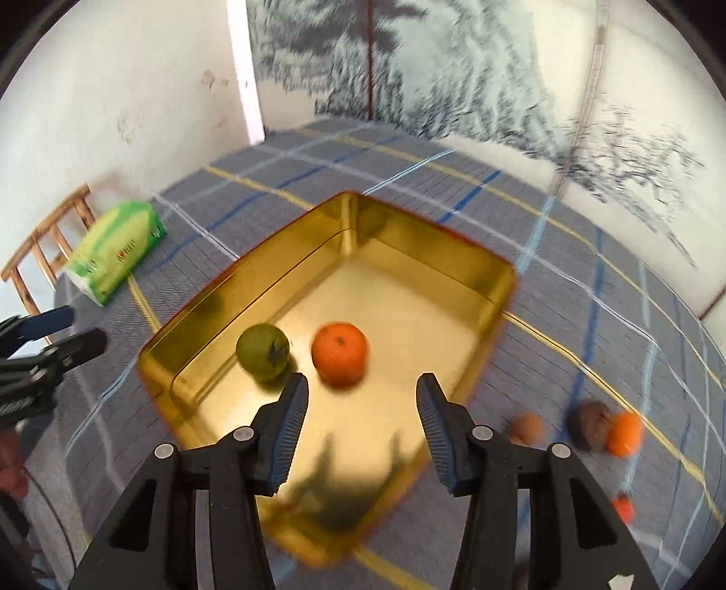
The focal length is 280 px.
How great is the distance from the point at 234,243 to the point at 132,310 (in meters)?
0.137

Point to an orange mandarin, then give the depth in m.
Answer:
[338,355], 0.172 m

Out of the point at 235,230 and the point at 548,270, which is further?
the point at 235,230

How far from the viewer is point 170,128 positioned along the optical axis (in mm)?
634

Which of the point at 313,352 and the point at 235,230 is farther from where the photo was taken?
the point at 235,230

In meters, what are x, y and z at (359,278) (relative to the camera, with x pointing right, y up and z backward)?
(-0.001, 0.026, -0.246)

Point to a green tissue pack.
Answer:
(116, 251)

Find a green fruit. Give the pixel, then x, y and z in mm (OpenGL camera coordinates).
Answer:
(264, 352), at (-62, -28, -169)

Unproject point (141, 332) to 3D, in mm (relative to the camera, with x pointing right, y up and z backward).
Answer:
(-212, -24, -207)

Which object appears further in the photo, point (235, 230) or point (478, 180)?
point (478, 180)

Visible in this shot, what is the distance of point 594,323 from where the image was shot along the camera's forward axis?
0.714 feet

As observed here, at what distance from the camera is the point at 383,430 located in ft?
0.557

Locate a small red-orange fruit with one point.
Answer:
(623, 509)

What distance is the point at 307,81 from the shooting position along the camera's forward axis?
0.603m

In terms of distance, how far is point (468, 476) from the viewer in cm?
6.0

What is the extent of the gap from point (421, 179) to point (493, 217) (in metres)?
0.118

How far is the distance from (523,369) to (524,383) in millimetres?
12

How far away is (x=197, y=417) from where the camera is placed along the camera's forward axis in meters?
0.167

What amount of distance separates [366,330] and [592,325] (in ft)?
0.778

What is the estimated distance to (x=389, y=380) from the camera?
0.191 m

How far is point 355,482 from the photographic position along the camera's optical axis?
5.85 inches

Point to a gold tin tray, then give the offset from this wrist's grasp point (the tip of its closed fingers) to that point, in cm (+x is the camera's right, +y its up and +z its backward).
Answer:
(495, 289), offset (11.3, 5.2, -8.7)
